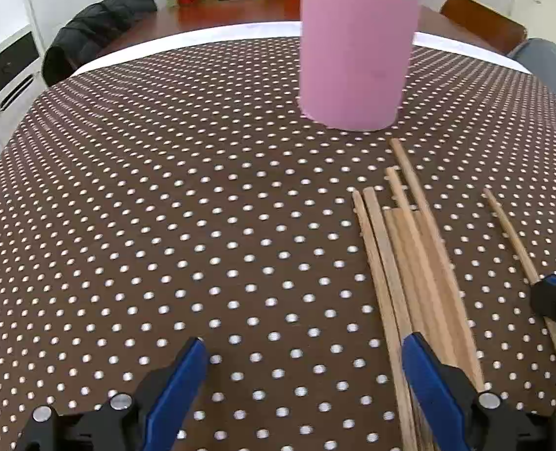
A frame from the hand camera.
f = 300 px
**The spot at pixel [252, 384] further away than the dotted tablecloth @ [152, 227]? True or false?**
False

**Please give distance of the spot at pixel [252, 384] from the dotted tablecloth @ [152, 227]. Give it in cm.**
10.3 cm

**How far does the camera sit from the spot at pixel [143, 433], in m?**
0.059 m

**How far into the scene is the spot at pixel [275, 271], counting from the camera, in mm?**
144 mm

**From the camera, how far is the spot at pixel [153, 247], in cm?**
15.5 cm

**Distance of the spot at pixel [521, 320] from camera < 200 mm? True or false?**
True

